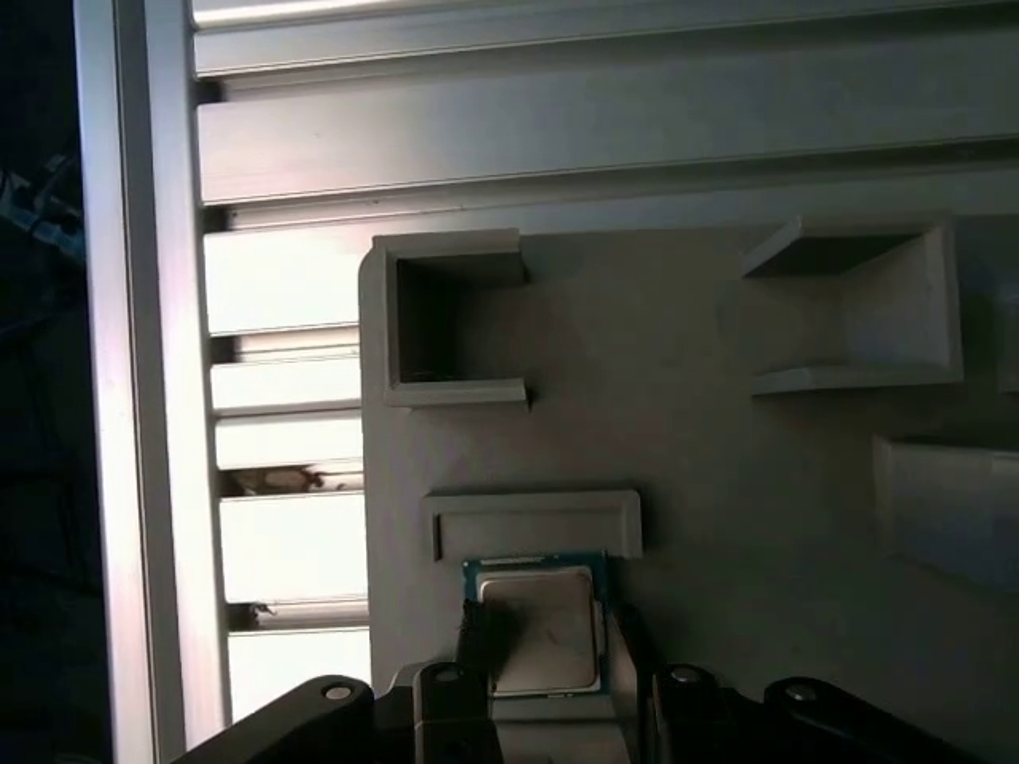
To put the pale grey holder fixture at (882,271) dead centre, is aiming the camera a bit more to the left the correct fix? Format: JSON Answer: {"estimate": "no"}
If the robot turns its camera a little to the right, does the pale grey holder fixture move toward the middle of the view? Format: JSON Answer: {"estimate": "yes"}
Sorting by position in the frame with the lowest in the image listed first, which of the grey holder block at (511,524) or the pale grey holder fixture comes first? Format: JSON Answer: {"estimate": "the grey holder block"}
